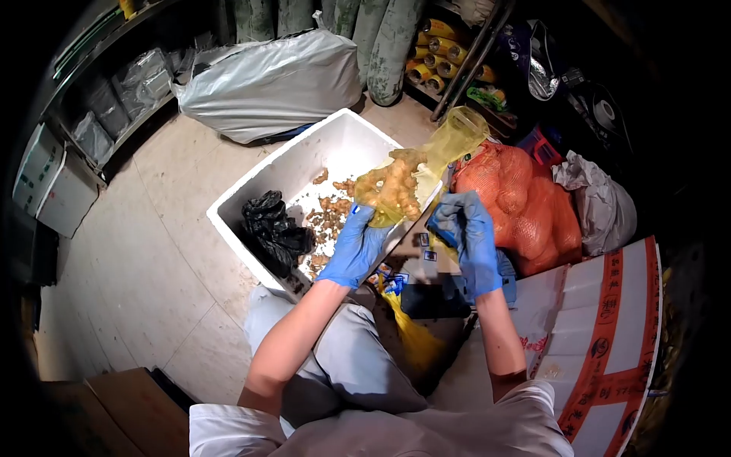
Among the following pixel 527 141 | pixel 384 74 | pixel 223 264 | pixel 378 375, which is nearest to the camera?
pixel 378 375

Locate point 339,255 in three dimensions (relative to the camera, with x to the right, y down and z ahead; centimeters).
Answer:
(-3.5, 3.1, 33.7)

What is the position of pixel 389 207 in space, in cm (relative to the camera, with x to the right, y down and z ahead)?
(3.5, -3.6, 32.0)

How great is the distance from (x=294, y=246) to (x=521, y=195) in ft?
2.53

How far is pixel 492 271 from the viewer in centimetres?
26.3

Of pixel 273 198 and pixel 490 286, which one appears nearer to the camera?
pixel 490 286

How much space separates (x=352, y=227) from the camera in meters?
0.33

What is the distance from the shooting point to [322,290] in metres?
0.33

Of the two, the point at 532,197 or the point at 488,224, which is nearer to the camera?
the point at 488,224

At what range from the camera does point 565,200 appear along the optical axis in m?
0.61

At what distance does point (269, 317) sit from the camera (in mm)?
346

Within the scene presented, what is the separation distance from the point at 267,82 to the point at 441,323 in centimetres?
110.9

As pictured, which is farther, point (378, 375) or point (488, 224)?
point (378, 375)

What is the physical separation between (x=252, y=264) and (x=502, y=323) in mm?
536

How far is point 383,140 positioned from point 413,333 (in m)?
0.69

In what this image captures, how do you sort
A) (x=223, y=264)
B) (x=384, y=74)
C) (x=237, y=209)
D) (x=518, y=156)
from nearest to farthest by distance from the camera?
(x=237, y=209) → (x=518, y=156) → (x=223, y=264) → (x=384, y=74)

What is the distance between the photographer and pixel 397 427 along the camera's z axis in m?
0.23

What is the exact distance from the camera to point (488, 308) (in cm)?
28.0

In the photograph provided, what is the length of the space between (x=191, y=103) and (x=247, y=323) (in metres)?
0.80

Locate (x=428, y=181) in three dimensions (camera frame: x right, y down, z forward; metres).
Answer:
(0.090, -0.073, 0.312)

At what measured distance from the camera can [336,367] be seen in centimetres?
35.9

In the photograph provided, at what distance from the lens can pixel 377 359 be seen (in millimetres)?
377

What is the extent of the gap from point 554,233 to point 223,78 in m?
1.26
